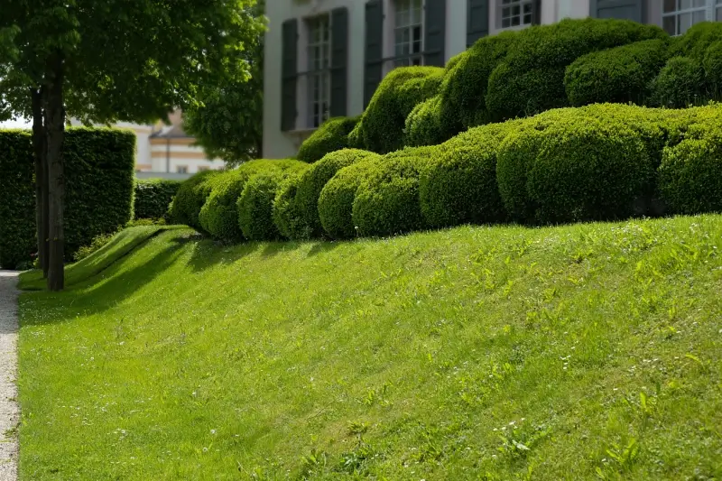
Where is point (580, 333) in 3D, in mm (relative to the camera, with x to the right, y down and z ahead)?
(1495, 632, 5934)

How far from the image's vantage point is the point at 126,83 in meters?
20.1

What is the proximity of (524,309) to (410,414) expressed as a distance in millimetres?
1321

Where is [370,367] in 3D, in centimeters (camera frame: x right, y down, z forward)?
(8, 109, 745)

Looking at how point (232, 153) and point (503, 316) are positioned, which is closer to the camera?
point (503, 316)

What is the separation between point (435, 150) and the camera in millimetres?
11617

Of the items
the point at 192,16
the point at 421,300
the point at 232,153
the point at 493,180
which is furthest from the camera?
the point at 232,153

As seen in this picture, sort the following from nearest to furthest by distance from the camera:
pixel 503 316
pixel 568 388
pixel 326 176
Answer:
1. pixel 568 388
2. pixel 503 316
3. pixel 326 176

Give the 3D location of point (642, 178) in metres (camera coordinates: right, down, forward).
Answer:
(2.94, -0.65, 9.12)

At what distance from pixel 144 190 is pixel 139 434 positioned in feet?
87.9

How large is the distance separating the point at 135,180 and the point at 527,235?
26.7 meters

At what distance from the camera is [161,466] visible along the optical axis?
686cm

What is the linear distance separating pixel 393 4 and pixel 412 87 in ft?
20.0

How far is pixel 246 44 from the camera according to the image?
22.3m

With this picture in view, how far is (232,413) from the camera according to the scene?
26.1ft

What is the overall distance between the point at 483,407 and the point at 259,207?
1072 cm

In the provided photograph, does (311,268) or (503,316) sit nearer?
(503,316)

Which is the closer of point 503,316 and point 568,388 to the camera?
point 568,388

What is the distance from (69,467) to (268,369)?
2.36 m

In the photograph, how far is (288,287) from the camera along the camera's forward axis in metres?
11.6

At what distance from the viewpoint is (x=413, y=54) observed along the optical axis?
20.0 m

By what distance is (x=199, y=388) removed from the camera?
9148 millimetres

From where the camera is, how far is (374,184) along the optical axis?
1222 centimetres
